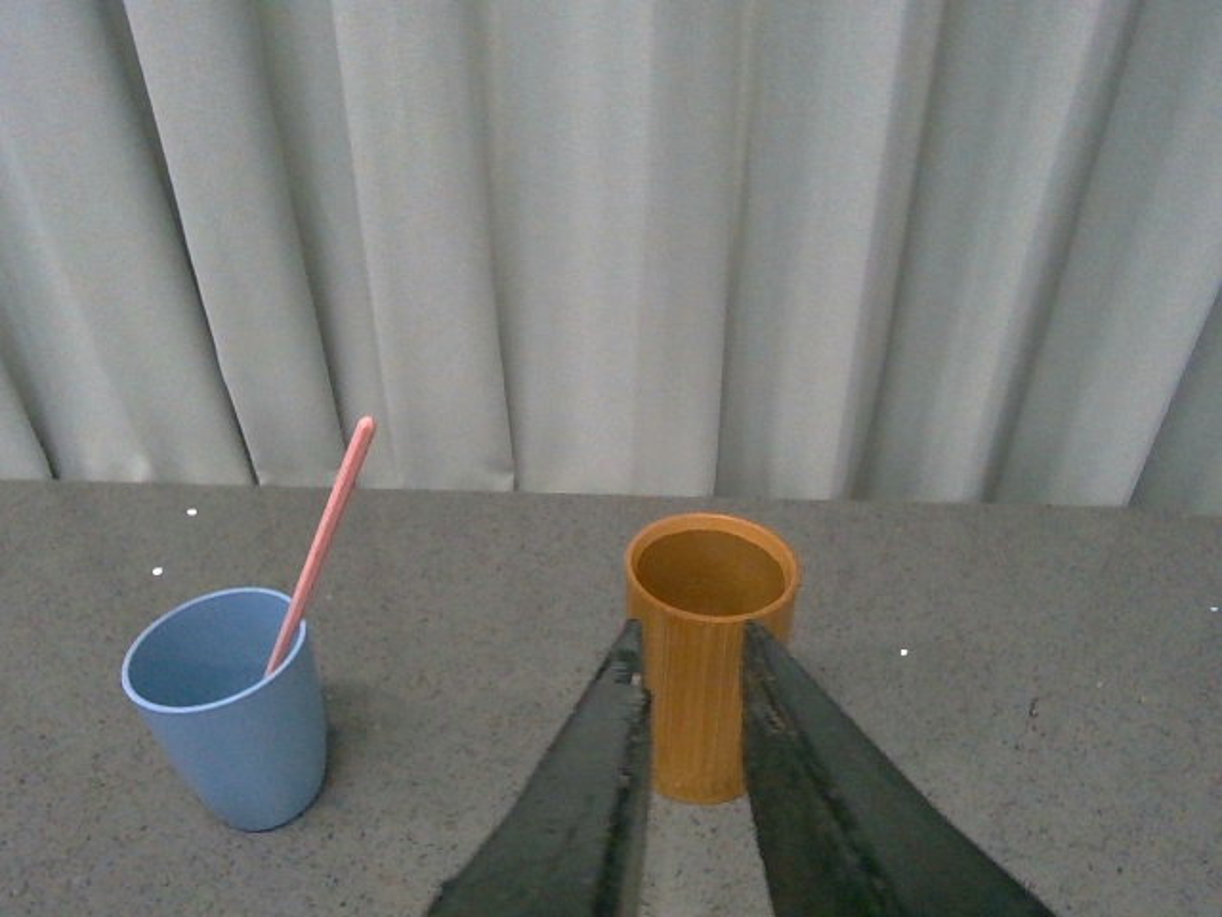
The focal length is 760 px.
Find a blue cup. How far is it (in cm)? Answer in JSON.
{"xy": [243, 734], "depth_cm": 33.4}
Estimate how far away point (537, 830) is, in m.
0.065
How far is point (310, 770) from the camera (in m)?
0.379
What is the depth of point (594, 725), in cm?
7.8
